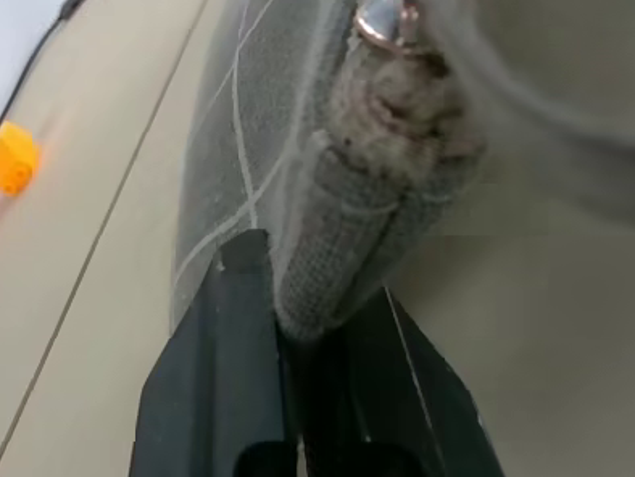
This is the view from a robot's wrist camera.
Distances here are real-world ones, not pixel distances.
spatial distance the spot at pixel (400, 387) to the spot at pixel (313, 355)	1 centimetre
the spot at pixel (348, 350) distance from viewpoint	7 centimetres
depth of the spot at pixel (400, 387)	6 centimetres
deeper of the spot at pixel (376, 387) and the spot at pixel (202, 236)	the spot at pixel (202, 236)
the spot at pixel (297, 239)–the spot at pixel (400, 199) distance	1 centimetre
